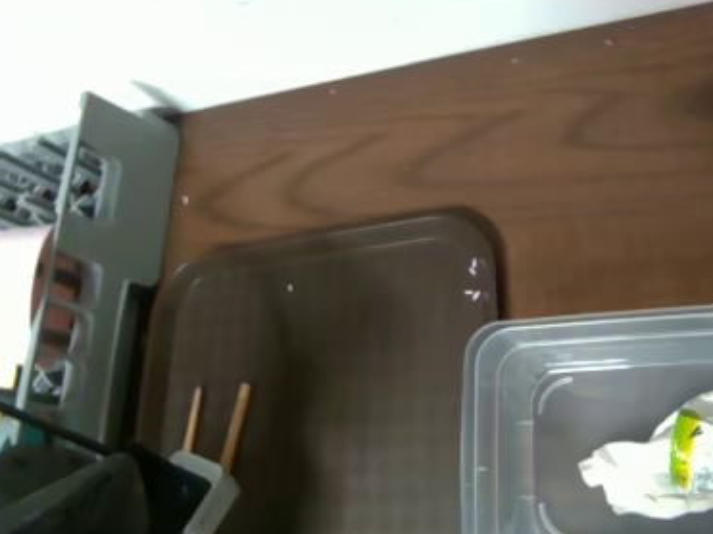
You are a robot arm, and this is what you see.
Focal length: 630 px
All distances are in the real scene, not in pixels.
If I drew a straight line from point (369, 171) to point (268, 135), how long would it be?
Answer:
~11.8 cm
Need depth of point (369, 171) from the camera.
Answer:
~51.4 cm
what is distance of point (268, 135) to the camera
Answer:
~57.9 cm
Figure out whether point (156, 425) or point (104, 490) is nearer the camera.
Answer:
point (104, 490)
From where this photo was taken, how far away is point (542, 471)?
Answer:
~37.3 cm
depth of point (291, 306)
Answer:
~50.3 cm
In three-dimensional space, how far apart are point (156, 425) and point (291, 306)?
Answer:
~14.9 cm
